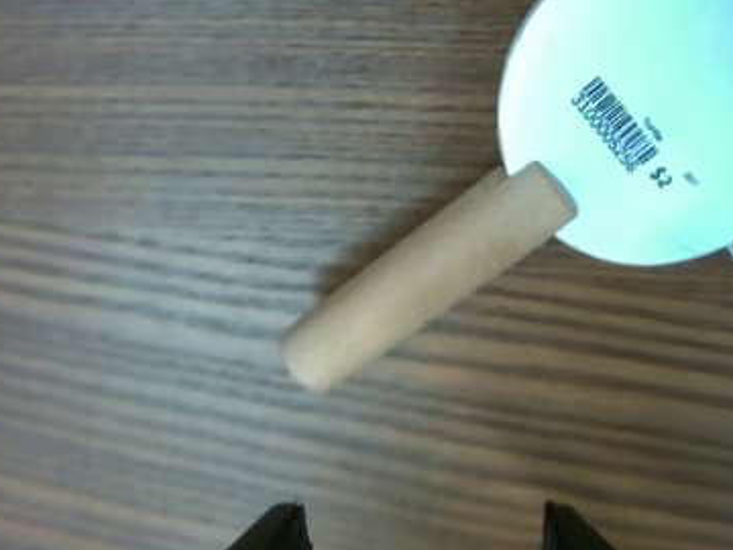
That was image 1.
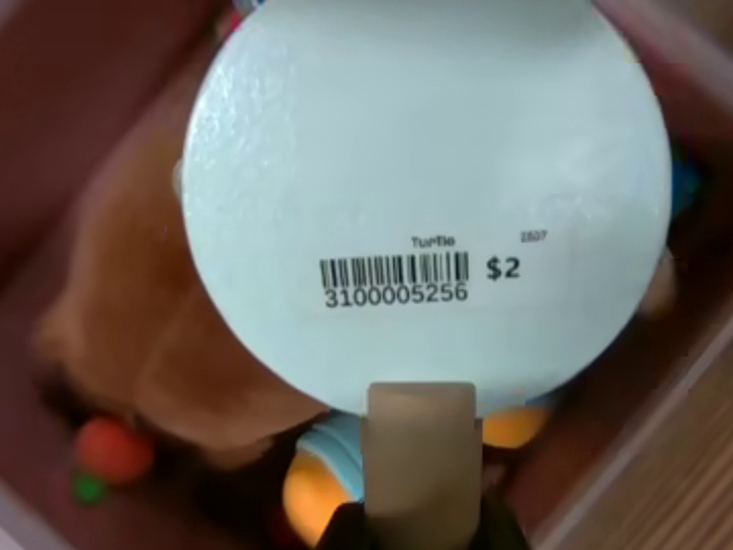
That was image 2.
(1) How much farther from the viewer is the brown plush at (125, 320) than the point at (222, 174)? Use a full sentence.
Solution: With the point at (222, 174) set to zero depth, the brown plush at (125, 320) sits at 0.092 meters.
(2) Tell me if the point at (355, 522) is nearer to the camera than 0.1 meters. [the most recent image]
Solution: Yes.
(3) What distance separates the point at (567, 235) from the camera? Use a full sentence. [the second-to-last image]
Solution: The point at (567, 235) lies at roughly 0.105 meters from the camera.
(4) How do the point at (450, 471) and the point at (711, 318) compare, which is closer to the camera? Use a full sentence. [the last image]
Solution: Measured from the camera, the closer of the point at (450, 471) and the point at (711, 318) is the point at (450, 471).
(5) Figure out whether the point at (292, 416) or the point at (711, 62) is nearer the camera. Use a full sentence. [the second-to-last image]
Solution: Of the point at (711, 62) and the point at (292, 416), the shallower in depth is the point at (711, 62).
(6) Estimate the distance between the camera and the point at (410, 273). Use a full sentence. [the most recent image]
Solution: The camera is separated from the point at (410, 273) by 0.075 meters.
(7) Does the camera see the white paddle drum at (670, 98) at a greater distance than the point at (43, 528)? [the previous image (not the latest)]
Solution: No.
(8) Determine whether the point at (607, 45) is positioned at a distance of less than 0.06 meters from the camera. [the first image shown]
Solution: No.
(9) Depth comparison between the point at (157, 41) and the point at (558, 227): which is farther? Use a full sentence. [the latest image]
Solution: When the point at (157, 41) and the point at (558, 227) are compared by camera distance, the farther is the point at (157, 41).
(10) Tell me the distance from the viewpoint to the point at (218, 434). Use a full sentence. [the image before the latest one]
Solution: The point at (218, 434) has a depth from the camera of 0.162 meters.
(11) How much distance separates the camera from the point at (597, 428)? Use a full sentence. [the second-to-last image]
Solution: The point at (597, 428) sits 0.137 meters from the camera.
